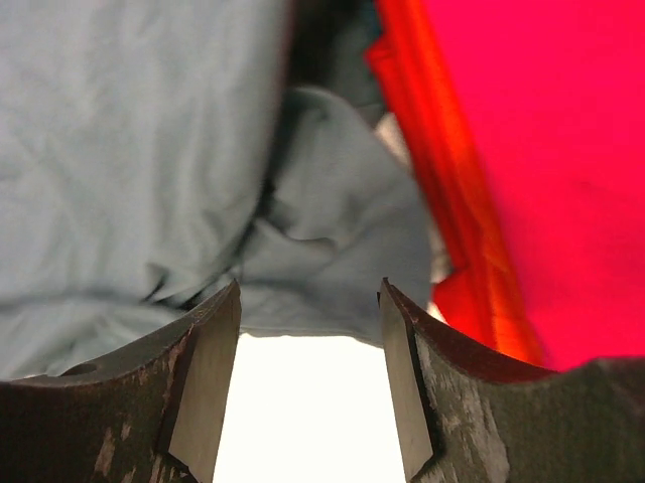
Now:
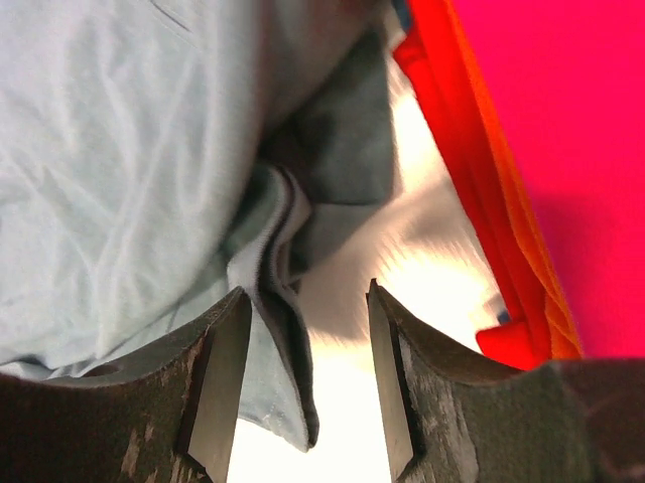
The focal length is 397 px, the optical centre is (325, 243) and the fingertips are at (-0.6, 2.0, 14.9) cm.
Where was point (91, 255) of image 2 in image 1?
[84, 228]
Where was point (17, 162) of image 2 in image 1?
[18, 135]
